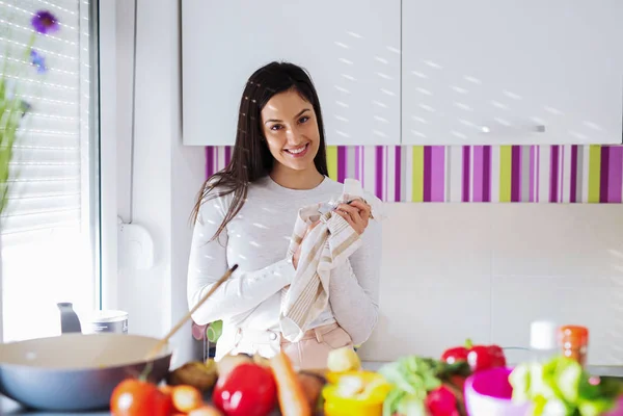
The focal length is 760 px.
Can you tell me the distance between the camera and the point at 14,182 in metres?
1.74

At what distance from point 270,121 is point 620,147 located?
1.58 meters

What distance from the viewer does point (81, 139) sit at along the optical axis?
7.56 ft

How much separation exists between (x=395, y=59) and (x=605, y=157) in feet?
3.08

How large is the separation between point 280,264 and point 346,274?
16cm

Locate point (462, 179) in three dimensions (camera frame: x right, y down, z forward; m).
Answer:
(0.57, -0.11, 2.90)

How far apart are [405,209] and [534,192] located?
1.60 ft

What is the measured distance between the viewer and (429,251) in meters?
2.86

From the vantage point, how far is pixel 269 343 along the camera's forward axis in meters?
1.80

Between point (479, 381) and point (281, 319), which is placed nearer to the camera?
point (479, 381)

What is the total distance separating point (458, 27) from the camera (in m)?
2.47

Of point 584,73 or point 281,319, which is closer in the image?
point 281,319

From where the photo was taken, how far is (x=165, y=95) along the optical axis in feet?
8.09

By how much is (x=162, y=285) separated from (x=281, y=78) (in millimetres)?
957

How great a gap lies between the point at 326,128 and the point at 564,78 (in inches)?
30.8

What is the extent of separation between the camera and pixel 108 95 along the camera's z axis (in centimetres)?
240

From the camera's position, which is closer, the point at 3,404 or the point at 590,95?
the point at 3,404

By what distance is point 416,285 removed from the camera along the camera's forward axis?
113 inches

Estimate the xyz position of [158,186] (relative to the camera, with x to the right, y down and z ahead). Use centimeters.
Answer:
(-50, -7, 248)

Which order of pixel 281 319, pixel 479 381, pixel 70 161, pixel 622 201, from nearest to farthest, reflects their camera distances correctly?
pixel 479 381, pixel 281 319, pixel 70 161, pixel 622 201

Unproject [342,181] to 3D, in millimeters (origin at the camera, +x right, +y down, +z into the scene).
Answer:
(117, -101, 2918)

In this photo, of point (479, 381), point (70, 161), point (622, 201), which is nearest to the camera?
point (479, 381)

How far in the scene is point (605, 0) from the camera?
2424 millimetres
